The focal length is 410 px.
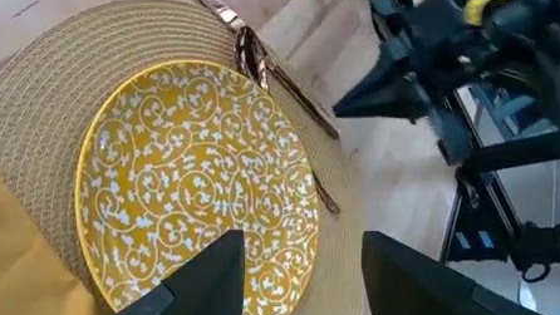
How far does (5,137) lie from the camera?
23.2 cm

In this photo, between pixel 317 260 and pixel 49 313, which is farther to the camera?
pixel 317 260

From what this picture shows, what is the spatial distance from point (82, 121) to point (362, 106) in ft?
0.842

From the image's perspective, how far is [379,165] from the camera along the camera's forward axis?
0.527m

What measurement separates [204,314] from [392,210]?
494 mm

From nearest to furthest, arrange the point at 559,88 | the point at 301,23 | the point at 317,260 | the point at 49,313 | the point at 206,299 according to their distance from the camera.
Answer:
the point at 206,299
the point at 49,313
the point at 559,88
the point at 317,260
the point at 301,23

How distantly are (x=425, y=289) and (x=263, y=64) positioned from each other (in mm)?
339

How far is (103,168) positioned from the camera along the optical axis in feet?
0.835

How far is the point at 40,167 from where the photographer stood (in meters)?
0.242

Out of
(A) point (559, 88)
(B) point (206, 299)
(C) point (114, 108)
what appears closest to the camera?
(B) point (206, 299)

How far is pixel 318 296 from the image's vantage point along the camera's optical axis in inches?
15.48

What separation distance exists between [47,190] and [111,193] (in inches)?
1.47

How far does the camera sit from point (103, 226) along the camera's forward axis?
24.7cm

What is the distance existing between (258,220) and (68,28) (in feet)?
0.664

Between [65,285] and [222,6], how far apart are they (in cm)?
27.1

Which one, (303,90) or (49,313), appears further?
(303,90)

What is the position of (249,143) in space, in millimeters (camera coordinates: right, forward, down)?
(-27, 355, -12)

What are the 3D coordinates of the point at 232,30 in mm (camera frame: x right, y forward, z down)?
(-44, 382, -117)

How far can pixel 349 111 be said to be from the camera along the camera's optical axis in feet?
1.356

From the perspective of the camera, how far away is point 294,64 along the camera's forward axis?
44.0 centimetres

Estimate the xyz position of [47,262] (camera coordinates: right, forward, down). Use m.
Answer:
(-0.131, 0.219, 0.059)

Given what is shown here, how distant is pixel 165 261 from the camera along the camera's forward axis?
27.8 cm
